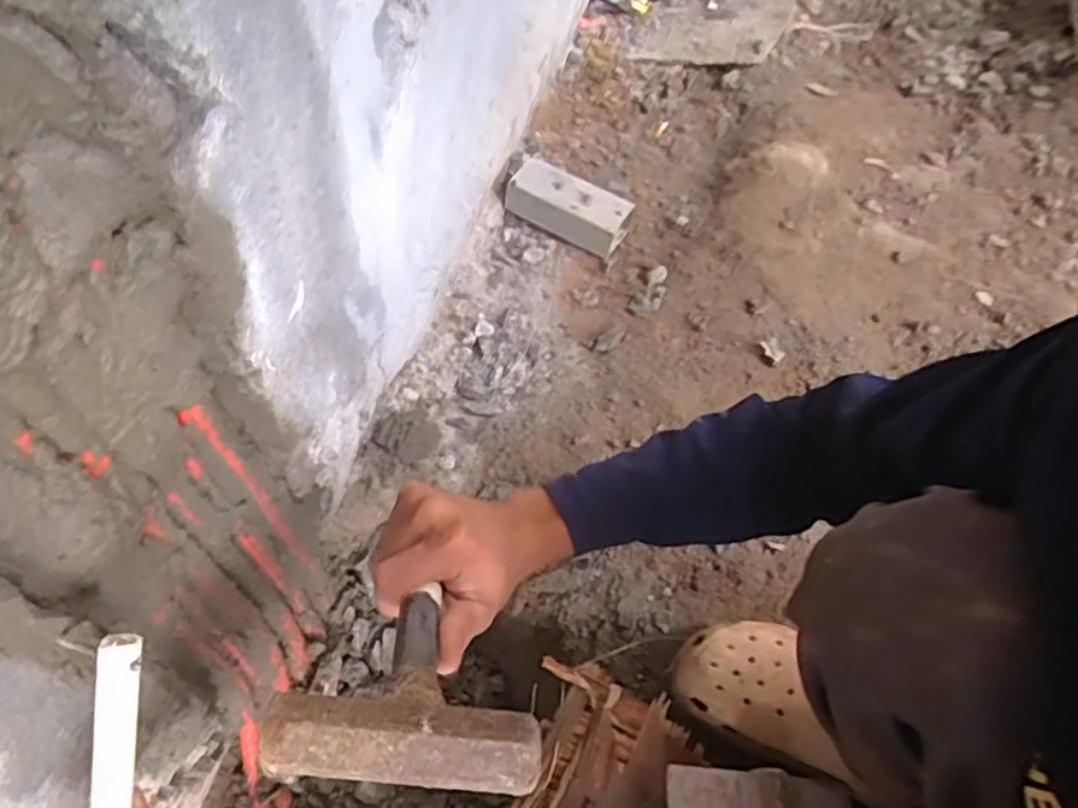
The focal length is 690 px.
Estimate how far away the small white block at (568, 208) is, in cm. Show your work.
Edges: (507, 180), (624, 235)
Actual span ≈ 19.2 cm
Span in pixels = √((624 − 507)² + (235 − 180)²) = 129 px
Depth = focal length × actual span ÷ span in pixels = 690 × 19.2 ÷ 129 = 102.7 cm
